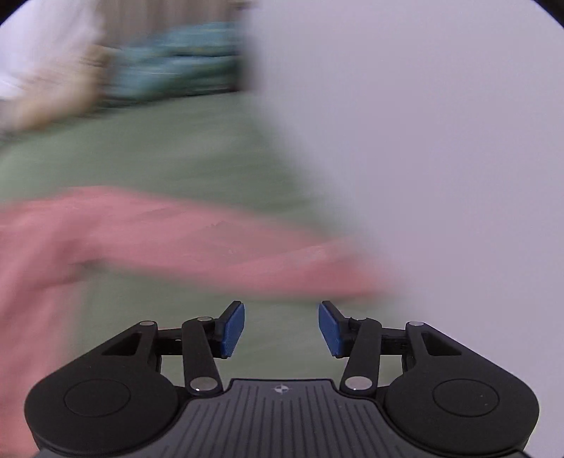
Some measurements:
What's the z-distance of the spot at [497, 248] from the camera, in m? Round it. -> Around 0.22m.
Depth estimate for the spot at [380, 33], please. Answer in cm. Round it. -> Around 29cm.
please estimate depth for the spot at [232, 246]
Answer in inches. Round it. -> Around 16in.
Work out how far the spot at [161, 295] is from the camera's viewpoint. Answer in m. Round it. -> Around 0.33m.
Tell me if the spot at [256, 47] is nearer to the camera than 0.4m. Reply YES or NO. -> NO.
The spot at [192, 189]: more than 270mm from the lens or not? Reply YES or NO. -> YES.
